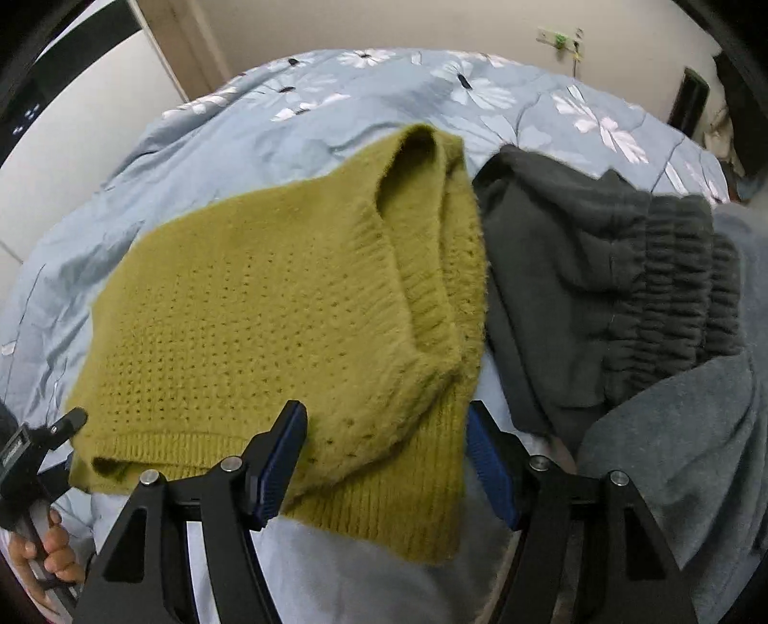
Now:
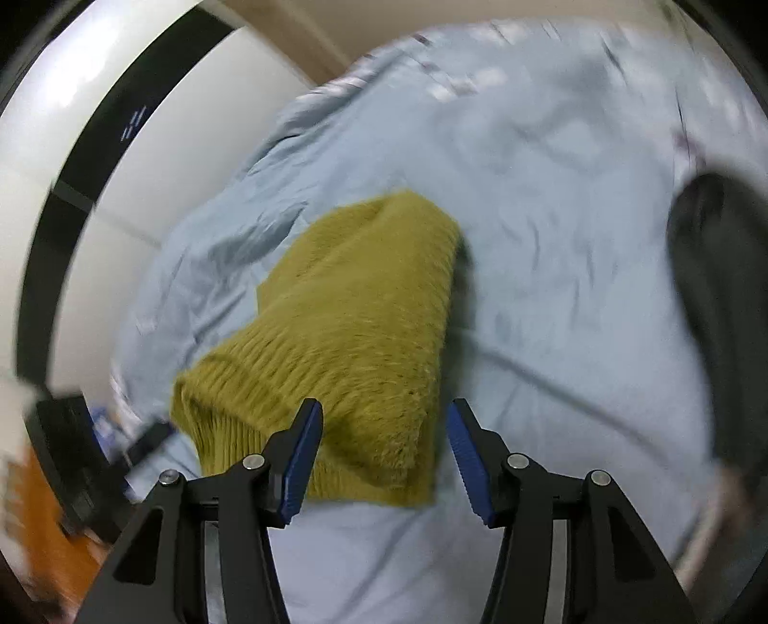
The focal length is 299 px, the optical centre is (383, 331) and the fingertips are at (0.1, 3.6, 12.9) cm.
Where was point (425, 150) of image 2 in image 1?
[244, 170]
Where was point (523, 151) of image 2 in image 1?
[324, 169]
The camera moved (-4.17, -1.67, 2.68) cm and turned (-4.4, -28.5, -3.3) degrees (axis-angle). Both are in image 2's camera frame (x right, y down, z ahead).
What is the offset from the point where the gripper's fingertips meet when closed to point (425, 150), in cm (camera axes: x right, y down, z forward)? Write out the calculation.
Match in image 1: (244, 170)
Lens distortion: too large to triangulate
Estimated depth ≈ 25.3 cm
Right of the camera ≈ 4.1 cm
Down from the camera ≈ -17.8 cm
Offset = (right, down, depth) - fingertips = (4.1, -17.8, 25.3) - (0.1, 3.6, 12.9) = (4.0, -21.4, 12.4) cm
If I closed now, would that point be between the fingertips? no
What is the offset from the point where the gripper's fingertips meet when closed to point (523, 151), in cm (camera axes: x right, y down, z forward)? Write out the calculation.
Match in image 1: (324, 169)
Lens distortion: too large to triangulate
Estimated depth ≈ 21.2 cm
Right of the camera ≈ 12.7 cm
Down from the camera ≈ -16.2 cm
Offset = (right, down, depth) - fingertips = (12.7, -16.2, 21.2) - (0.1, 3.6, 12.9) = (12.6, -19.8, 8.3) cm
If I closed now, would that point be between the fingertips? no
